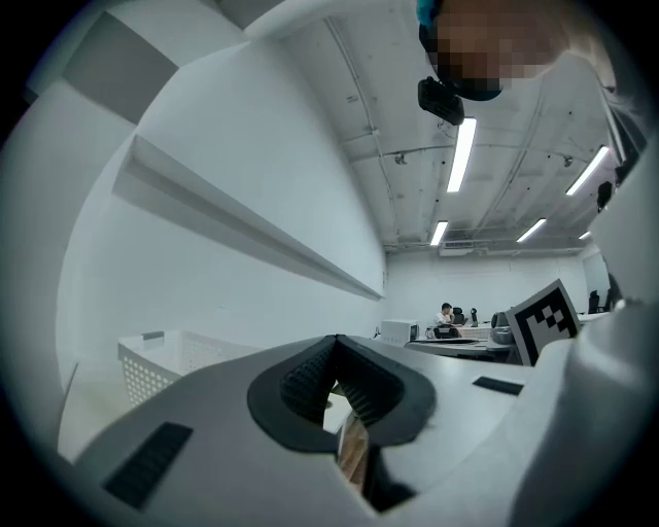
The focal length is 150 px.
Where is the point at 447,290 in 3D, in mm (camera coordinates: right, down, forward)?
(3567, 916, 4167)

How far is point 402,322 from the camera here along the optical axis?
1.312 metres

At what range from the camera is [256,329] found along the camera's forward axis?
2.567 feet

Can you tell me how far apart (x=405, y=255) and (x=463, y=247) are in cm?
183.5

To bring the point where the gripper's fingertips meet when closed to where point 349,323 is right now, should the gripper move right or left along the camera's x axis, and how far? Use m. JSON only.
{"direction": "right", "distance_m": 0.233}

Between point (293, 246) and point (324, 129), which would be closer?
point (293, 246)

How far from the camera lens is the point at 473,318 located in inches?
127.95

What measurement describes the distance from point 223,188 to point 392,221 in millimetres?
3455

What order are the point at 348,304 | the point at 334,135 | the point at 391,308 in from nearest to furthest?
the point at 334,135 < the point at 348,304 < the point at 391,308

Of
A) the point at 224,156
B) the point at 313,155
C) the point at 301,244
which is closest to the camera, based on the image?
the point at 224,156

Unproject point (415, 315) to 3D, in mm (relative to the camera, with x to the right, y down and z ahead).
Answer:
(2558, 1675, 4343)

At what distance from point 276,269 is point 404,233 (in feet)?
13.106

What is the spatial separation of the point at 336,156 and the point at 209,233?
1.517 metres

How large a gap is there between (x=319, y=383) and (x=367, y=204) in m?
2.997

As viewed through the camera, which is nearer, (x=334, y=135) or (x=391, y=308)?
(x=334, y=135)

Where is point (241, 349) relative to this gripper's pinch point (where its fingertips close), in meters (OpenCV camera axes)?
(-0.273, 0.204, 0.271)

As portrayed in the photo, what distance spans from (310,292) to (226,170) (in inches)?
41.16

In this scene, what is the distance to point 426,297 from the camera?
434.2 centimetres

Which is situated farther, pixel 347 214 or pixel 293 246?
pixel 347 214

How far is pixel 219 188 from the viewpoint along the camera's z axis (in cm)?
47.6

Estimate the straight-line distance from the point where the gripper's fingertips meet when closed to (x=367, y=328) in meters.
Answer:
3.304

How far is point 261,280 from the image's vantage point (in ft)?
2.752

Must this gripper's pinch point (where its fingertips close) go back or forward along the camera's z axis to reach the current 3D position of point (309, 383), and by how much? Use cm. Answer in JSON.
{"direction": "back", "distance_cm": 3.6}

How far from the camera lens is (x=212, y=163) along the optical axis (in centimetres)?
43.4

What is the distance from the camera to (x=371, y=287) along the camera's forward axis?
2.736 metres

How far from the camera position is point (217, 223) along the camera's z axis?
0.612 metres

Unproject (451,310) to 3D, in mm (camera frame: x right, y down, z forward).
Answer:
(2677, 1105, 2928)
